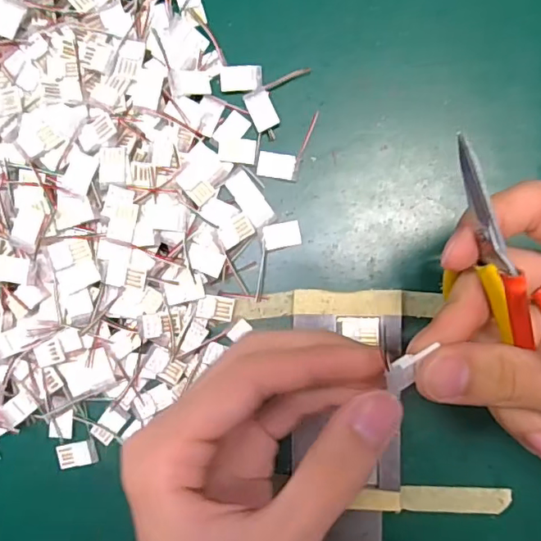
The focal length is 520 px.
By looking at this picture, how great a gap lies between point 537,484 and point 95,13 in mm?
303

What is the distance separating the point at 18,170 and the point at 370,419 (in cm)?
18.7

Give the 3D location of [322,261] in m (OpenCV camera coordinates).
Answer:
(0.025, -0.004, 0.251)

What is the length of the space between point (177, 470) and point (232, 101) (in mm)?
174

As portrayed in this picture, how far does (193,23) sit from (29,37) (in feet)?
0.257

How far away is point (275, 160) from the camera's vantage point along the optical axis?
0.837 feet

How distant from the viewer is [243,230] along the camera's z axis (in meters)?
0.251

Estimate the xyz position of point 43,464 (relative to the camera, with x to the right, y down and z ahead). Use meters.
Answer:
(-0.114, 0.097, 0.257)

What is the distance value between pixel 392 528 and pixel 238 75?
8.94 inches

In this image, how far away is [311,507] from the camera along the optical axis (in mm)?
150

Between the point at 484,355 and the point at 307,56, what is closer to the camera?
the point at 484,355

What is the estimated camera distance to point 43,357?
0.242 m

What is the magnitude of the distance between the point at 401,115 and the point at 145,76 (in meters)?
0.123

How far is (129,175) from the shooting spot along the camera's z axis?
24.2cm

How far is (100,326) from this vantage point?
0.246m

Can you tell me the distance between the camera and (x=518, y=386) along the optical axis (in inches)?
6.39

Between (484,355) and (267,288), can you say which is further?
(267,288)

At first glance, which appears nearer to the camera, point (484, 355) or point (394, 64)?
point (484, 355)

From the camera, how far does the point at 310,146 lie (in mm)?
255

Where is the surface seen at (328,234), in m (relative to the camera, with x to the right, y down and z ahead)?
(0.028, -0.017, 0.252)

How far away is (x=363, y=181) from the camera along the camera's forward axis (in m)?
0.253
